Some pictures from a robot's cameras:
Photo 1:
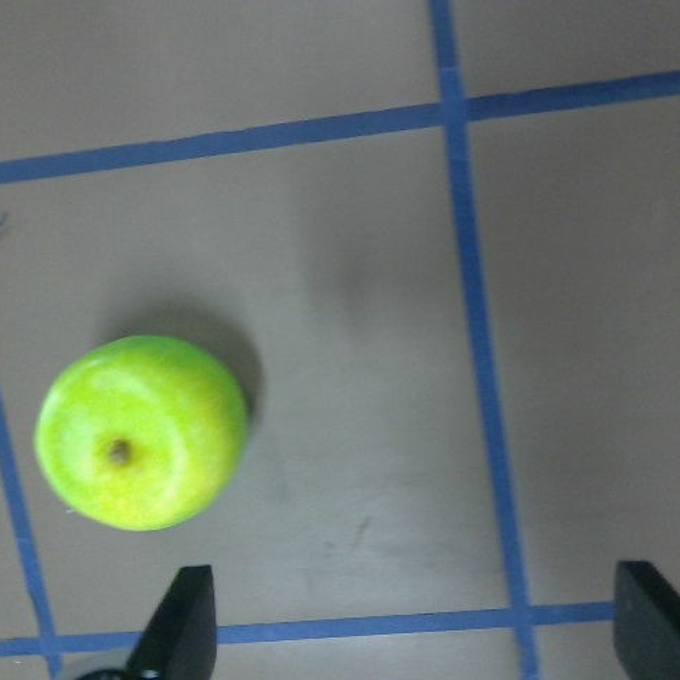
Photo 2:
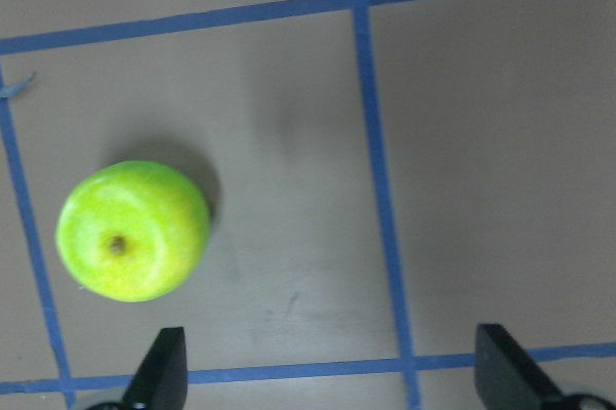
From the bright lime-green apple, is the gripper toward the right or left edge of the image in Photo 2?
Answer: right
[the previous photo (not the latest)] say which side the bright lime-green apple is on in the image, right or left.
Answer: left
